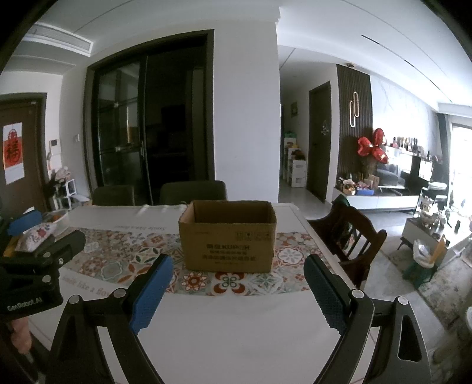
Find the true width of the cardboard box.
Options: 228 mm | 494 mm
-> 228 mm
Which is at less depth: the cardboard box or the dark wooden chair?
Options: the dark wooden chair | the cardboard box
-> the cardboard box
